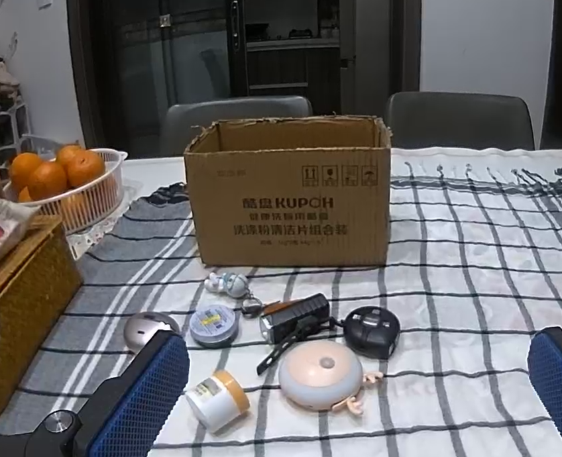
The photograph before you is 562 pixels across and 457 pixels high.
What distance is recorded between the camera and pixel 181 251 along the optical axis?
0.566 m

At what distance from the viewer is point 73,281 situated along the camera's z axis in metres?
0.492

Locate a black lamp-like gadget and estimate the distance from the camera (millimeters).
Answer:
[294, 319], 393 millimeters

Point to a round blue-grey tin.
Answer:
(212, 327)

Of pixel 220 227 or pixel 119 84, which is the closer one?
pixel 220 227

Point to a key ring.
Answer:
[229,283]

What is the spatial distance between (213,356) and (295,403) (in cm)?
10.0

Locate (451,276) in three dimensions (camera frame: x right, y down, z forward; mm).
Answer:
(200, 59, 457)

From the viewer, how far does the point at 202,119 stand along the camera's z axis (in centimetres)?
93.4

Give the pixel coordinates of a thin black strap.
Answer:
[277,356]

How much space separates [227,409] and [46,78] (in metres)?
1.996

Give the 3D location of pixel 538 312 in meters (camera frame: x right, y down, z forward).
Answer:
(0.274, 0.095, 0.377)

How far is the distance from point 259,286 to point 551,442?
1.149 ft

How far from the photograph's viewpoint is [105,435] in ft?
0.240

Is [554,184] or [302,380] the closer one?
[302,380]

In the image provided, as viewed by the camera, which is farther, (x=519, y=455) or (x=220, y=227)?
(x=220, y=227)

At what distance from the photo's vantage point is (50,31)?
1591mm

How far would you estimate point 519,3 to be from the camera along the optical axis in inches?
51.12

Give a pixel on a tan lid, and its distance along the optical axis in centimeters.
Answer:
[233,392], 30.8 centimeters

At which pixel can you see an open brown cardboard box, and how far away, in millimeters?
(291, 208), 465 millimeters

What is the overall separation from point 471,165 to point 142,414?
805mm

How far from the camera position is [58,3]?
1.522 meters

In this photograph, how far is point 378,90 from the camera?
70.94 inches
